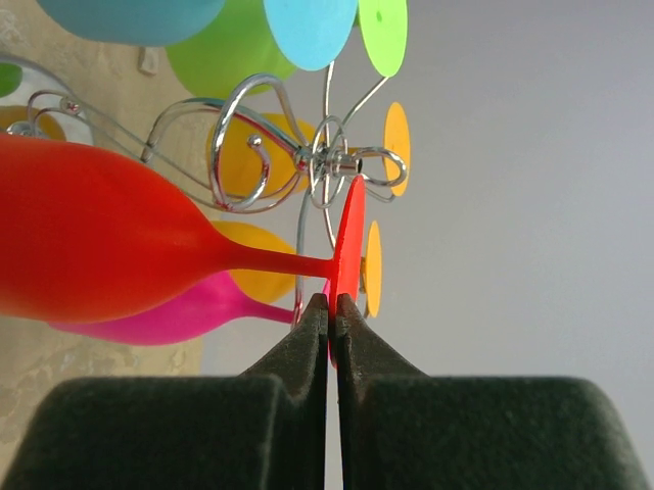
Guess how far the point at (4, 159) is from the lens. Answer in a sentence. Relative to the camera, the point at (4, 159) sits at a depth of 0.139 m.
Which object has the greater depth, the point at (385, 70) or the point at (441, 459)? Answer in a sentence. Of the point at (385, 70) and the point at (441, 459), the camera is farther from the point at (385, 70).
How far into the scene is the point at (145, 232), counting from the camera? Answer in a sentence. Looking through the camera, the point at (145, 232) is about 0.143 m away.
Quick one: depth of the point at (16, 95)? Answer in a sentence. The point at (16, 95) has a depth from the camera of 0.353 m.
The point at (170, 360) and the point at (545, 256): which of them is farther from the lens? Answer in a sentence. From the camera's viewpoint, the farther of the point at (170, 360) and the point at (545, 256) is the point at (170, 360).
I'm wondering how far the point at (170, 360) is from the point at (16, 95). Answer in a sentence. As the crow flies, the point at (16, 95) to the point at (170, 360) is 0.401 m.
